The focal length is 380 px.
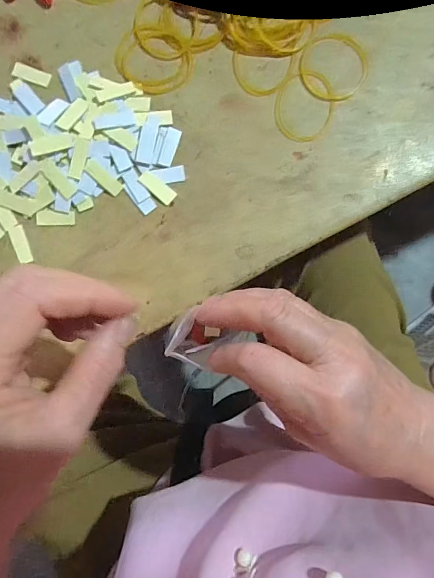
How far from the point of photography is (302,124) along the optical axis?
0.274 m

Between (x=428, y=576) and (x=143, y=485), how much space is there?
29.6 centimetres

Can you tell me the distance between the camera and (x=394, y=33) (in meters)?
0.277

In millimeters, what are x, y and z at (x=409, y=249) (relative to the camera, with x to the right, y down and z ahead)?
(491, -100, 961)

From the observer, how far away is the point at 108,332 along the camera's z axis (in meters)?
0.178

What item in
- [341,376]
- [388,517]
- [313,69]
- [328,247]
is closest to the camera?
[341,376]

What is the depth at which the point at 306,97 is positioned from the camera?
0.274m

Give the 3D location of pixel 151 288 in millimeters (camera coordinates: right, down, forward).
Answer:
(-47, 0, 271)

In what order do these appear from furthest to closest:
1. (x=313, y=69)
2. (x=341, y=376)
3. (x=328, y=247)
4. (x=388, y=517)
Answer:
1. (x=328, y=247)
2. (x=313, y=69)
3. (x=388, y=517)
4. (x=341, y=376)

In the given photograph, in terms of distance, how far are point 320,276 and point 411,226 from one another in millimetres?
689

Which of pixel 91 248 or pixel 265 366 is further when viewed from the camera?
pixel 91 248

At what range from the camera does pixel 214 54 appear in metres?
0.278

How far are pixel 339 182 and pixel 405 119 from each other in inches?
2.61

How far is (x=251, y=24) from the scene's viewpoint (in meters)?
0.273

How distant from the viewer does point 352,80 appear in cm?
27.4

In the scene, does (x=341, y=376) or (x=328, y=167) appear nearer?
(x=341, y=376)

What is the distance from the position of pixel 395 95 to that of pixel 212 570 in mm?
351

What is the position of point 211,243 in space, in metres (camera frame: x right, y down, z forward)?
(-0.004, -0.033, 0.272)

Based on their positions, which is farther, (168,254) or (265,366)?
(168,254)

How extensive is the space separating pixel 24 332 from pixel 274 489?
0.757 feet

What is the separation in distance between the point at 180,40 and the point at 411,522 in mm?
359

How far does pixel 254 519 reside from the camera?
0.274 m

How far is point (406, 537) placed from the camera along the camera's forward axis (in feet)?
0.739
